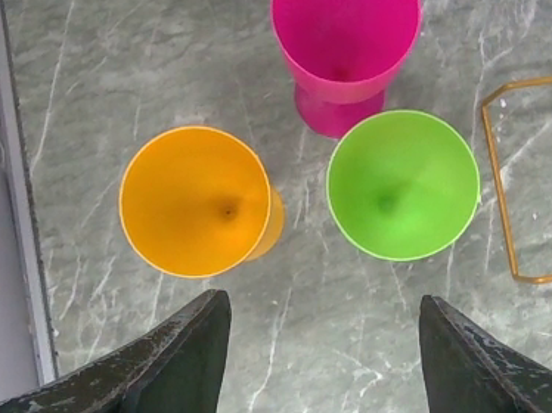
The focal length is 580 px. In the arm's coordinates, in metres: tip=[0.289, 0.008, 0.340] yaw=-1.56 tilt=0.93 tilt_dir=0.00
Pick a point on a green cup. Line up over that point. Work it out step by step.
Green cup: at (403, 176)
Going straight down, the gripper lands at: (331, 279)
Error right in the picture ≈ 0.049 m
Error up in the picture ≈ 0.072 m
Picture right, in the arm's axes = (cos(yaw), sin(yaw)) = (cos(-1.56), sin(-1.56)) = (0.011, -1.000)
Picture up, in the arm's axes = (-sin(yaw), cos(yaw)) = (1.000, 0.011)
Move = error right * picture right + error up * picture up = 0.049 * (0.011, -1.000) + 0.072 * (1.000, 0.011) = (0.073, -0.048) m
Target = tip + move = (0.289, 0.008) + (0.073, -0.048) = (0.362, -0.040) m
Distance to move = sqrt(0.073^2 + (-0.048)^2) = 0.087 m
Lined up already (within 0.02 m)? 0.087 >= 0.02, so no
